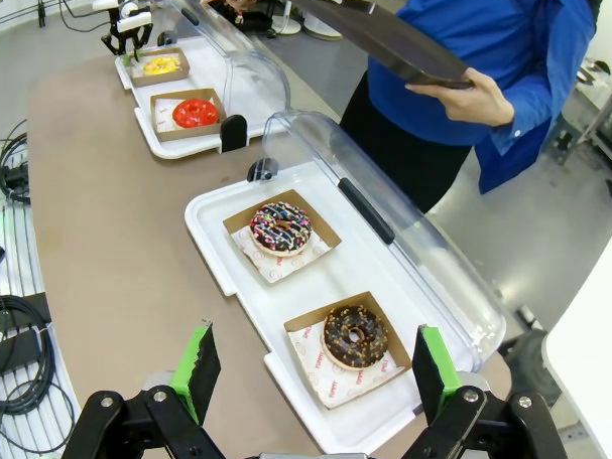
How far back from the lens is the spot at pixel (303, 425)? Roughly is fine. 42 centimeters
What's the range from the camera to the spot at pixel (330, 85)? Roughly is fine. 261 centimeters
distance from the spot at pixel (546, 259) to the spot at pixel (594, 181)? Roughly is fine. 175 centimeters
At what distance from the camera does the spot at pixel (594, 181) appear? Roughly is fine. 290 centimeters
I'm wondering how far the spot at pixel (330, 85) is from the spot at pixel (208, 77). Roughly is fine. 197 centimeters
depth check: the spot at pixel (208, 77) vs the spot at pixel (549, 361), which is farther the spot at pixel (208, 77)
